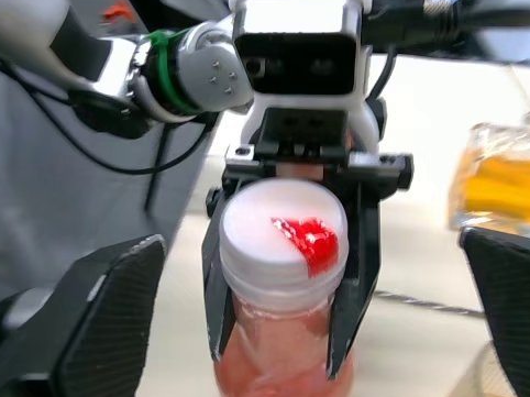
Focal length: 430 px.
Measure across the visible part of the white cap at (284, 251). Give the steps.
Real size ≈ 4.1 cm
Edge pixels: (284, 179), (284, 311)
Size in pixels = 311 - 179 = 132 px
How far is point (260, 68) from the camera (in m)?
0.15
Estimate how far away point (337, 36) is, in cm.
12.8
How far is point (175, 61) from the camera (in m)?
0.30
